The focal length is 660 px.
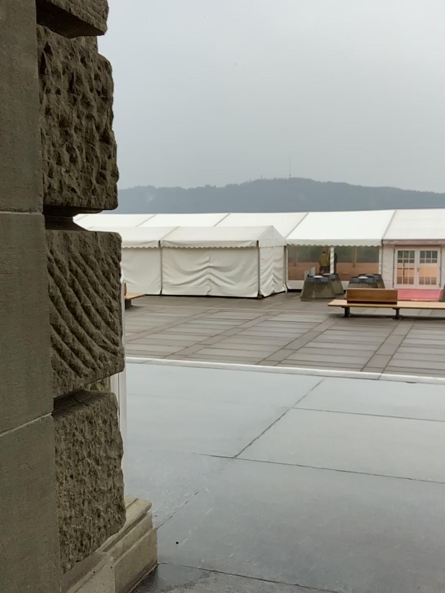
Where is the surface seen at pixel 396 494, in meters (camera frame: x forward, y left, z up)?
(3.51, -0.95, -1.08)

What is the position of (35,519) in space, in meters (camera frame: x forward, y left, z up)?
(1.65, 0.47, -0.56)

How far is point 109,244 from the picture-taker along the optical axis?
2.01 meters

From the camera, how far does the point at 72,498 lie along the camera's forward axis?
1.85m

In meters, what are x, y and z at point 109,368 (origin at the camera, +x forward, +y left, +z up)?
(2.03, 0.35, -0.22)

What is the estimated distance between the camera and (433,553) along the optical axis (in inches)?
112

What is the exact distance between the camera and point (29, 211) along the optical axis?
1617mm

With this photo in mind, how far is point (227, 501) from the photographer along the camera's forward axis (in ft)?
11.4

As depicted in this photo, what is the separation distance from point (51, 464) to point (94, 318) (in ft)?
1.40

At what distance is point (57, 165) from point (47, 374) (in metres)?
0.55

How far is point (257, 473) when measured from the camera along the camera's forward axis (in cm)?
390

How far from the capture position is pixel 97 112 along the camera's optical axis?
6.07ft

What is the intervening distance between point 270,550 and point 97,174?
1906mm

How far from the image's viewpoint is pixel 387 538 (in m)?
3.01

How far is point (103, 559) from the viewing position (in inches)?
80.5
